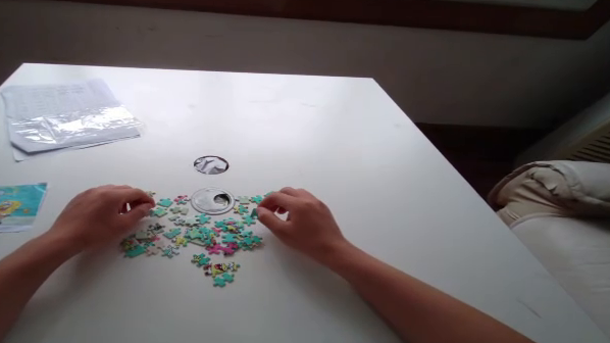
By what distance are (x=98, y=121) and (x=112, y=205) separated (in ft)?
1.10

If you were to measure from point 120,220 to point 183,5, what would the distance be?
1345 millimetres

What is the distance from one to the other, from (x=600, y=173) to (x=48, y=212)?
5.250ft

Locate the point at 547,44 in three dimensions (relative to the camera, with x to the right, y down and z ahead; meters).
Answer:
(1.057, -0.755, 1.829)

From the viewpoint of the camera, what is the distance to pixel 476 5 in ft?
5.12

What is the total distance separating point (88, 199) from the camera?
321 millimetres

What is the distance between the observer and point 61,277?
1.011 ft

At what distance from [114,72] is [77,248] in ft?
2.15

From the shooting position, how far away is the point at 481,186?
2.10m

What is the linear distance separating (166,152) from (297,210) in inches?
11.51

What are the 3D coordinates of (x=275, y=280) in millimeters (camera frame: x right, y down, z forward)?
(-37, 178, 385)

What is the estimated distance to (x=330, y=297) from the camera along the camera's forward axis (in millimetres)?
375

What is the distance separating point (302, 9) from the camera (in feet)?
4.53

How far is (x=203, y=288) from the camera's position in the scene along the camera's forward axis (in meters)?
0.35

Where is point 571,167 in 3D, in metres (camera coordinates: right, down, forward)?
(0.868, -0.006, 1.343)

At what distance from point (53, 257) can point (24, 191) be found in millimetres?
219

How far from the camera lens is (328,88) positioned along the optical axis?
2.814 ft

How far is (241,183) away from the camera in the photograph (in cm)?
51.0
